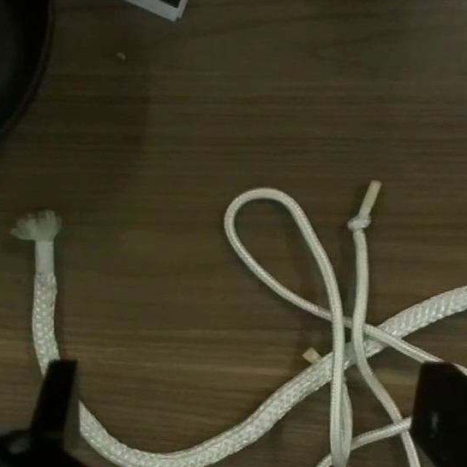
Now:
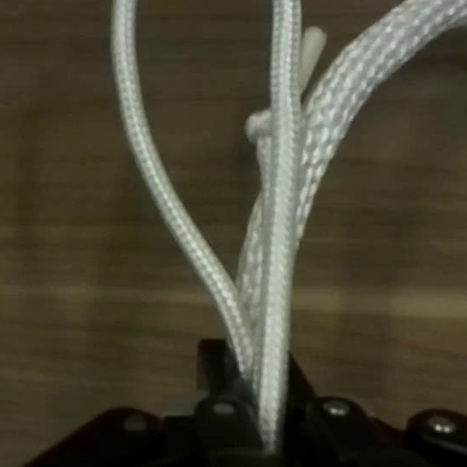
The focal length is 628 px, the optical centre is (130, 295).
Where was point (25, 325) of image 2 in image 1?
[200, 388]
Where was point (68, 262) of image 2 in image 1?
[229, 352]
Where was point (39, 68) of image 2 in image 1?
[219, 242]
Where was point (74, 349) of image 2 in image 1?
[229, 403]
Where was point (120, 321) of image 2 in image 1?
[259, 388]
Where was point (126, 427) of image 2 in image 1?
on the gripper
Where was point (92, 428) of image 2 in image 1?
on the gripper
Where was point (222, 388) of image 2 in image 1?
on the gripper
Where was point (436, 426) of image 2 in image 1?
on the gripper
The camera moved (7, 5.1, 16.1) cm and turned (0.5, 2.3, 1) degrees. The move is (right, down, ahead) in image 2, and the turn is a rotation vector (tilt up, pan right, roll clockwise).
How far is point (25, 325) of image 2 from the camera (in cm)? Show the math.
Same point in image 1: (200, 388)
Lens distortion: small
Corrected for the turn = (200, 388) rotated by (-0.5, -2.3, -1) degrees = (176, 392)
Parallax in x = 176 - 25 = 151 px
Pixels from centre = 176 - 130 = 46 px
Depth = (focal length · move right - pixels from centre · move ahead) / parallax = (628 · 7 - 46 · 16.1) / 151 = (4396 - 740.6) / 151 = 3655.4 / 151 = 24.2 cm
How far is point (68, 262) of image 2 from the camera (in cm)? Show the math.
Same point in image 1: (229, 352)
Lens distortion: small
Corrected for the turn = (229, 352) rotated by (-0.5, -2.3, -1) degrees = (204, 356)
Parallax in x = 204 - 68 = 136 px
Pixels from centre = 204 - 130 = 74 px
Depth = (focal length · move right - pixels from centre · move ahead) / parallax = (628 · 7 - 74 · 16.1) / 136 = (4396 - 1191.4) / 136 = 3204.6 / 136 = 23.6 cm
